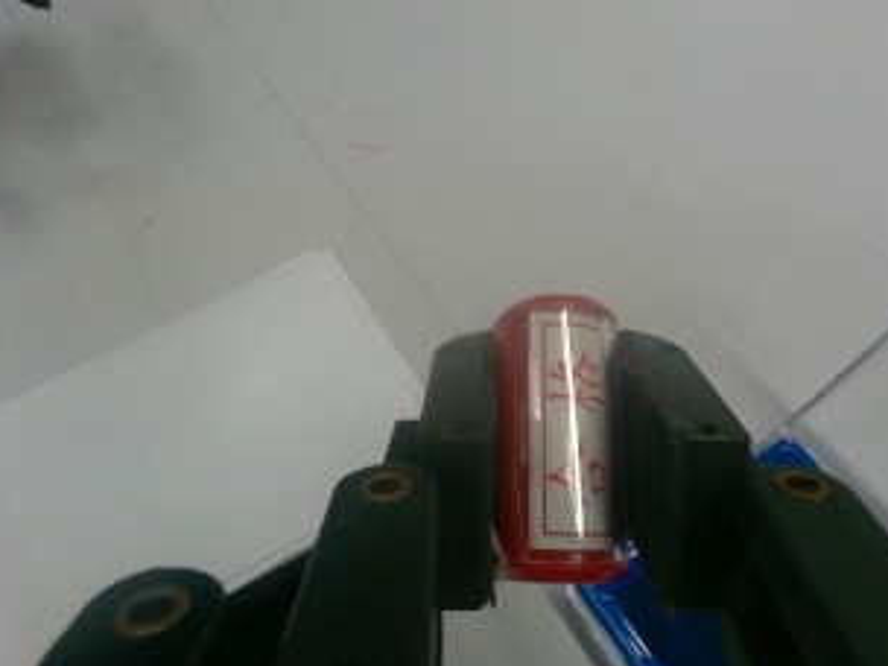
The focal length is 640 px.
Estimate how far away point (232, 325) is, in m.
0.24
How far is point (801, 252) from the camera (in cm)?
25.0
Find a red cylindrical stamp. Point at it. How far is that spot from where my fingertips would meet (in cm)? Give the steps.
Where the fingertips would meet: pixel (548, 386), depth ≈ 11.2 cm
Red cylindrical stamp: pixel (556, 530), depth ≈ 8.4 cm
Forward = object depth - fingertip depth = 8.4 - 11.2 = -2.8 cm
Right of the fingertips ≈ -0.1 cm
Down from the fingertips ≈ 1.7 cm
Total distance = √(forward² + right² + down²) = √((-2.8)² + (-0.1)² + 1.7²) = 3.3 cm
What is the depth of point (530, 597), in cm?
19.3
